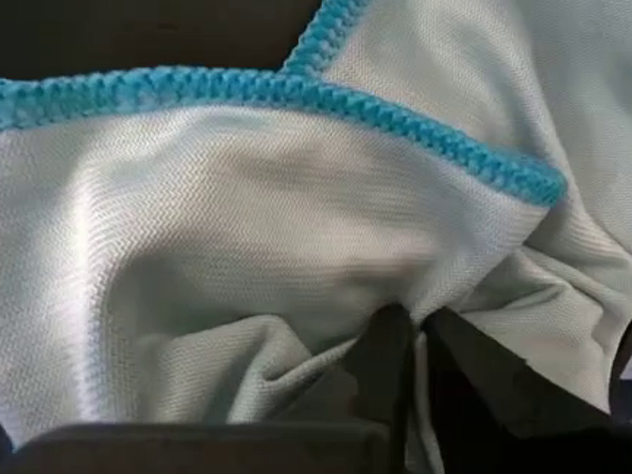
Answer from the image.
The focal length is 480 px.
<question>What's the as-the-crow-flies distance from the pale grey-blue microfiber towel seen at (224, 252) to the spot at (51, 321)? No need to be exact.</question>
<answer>Around 3 cm</answer>
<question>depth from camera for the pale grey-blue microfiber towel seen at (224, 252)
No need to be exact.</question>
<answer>Around 9 cm</answer>
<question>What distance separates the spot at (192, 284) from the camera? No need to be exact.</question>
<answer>Around 9 cm</answer>
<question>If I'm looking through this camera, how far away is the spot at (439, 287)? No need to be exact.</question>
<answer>Around 10 cm</answer>
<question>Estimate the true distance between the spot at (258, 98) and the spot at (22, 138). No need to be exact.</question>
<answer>Around 4 cm</answer>
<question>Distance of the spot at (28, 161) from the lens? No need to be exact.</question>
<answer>Around 8 cm</answer>
